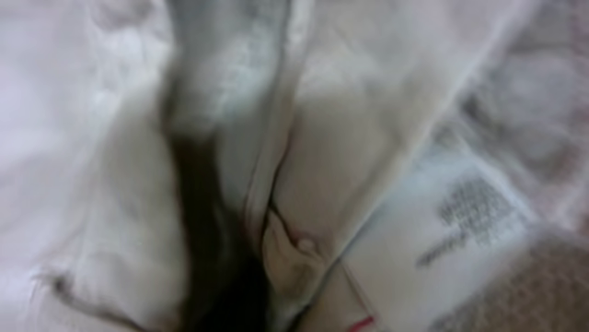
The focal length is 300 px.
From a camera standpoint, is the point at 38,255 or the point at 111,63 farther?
the point at 111,63

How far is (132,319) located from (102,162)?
0.071 meters

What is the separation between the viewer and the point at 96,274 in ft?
0.397

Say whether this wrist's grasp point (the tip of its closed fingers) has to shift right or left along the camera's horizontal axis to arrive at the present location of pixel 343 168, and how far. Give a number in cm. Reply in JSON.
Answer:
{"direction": "right", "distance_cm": 2.3}

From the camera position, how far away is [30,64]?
0.483 ft

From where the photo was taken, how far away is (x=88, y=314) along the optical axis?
0.376ft

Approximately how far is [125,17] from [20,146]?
0.078m

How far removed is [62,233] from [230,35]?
0.118 metres

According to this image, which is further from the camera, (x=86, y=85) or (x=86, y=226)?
(x=86, y=85)

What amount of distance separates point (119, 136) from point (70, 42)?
2.29 inches

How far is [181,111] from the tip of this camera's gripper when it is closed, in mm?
97

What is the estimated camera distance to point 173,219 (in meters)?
0.131

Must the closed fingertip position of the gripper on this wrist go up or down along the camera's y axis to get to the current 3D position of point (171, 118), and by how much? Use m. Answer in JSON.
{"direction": "up", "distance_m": 0.057}

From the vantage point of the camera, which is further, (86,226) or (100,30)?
(100,30)

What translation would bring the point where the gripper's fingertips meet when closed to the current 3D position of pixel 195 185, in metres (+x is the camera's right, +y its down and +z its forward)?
(-0.045, -0.025, 0.040)

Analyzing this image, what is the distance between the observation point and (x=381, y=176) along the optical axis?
0.137 m

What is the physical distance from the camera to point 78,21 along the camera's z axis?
0.494 ft

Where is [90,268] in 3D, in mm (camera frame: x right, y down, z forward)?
(-84, 42, 122)

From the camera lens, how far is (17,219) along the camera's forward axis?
0.400ft

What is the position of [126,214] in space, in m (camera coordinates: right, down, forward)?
(-0.075, 0.021, 0.132)

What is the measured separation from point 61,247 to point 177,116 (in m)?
0.074

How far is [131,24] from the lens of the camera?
150mm

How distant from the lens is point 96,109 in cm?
14.7

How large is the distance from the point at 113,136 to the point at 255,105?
0.069 metres

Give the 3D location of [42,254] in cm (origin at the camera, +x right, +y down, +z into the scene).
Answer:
(-10.3, 3.6, 12.0)
